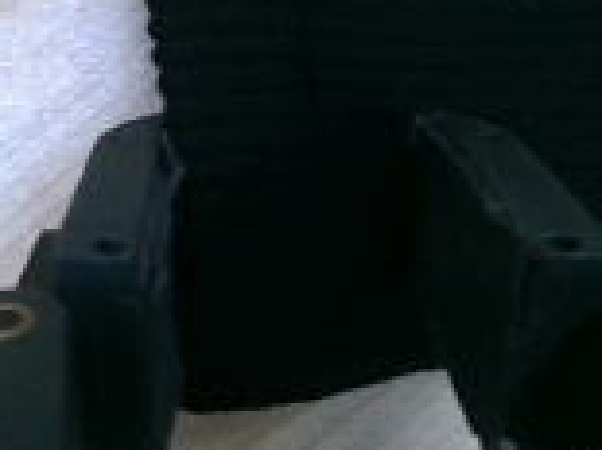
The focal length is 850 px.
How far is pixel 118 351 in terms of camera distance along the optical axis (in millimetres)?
71

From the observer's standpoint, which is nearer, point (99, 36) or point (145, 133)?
point (145, 133)

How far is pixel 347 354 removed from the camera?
10.3cm

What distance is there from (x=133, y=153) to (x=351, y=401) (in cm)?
5.0

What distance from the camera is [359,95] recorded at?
0.100 metres

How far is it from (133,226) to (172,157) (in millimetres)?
19

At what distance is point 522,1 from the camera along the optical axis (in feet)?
0.343

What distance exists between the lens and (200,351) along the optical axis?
0.096 m

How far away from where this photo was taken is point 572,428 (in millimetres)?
79

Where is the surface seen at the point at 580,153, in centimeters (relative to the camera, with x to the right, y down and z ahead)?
(3.4, -0.9, 10.6)

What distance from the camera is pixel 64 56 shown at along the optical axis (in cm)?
11.2

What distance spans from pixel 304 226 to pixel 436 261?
1.5 cm

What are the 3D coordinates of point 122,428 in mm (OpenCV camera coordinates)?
(-15, 17, 73)

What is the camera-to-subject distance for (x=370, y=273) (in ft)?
0.330

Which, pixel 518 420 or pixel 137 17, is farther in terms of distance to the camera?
pixel 137 17

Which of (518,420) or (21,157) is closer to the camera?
(518,420)

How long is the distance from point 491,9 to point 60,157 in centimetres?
5.9

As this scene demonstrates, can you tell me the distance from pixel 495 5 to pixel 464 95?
0.012 metres

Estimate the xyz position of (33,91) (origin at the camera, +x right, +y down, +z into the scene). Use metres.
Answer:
(-0.037, -0.018, 0.111)

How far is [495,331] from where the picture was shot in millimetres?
79

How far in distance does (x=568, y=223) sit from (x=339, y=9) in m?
0.039
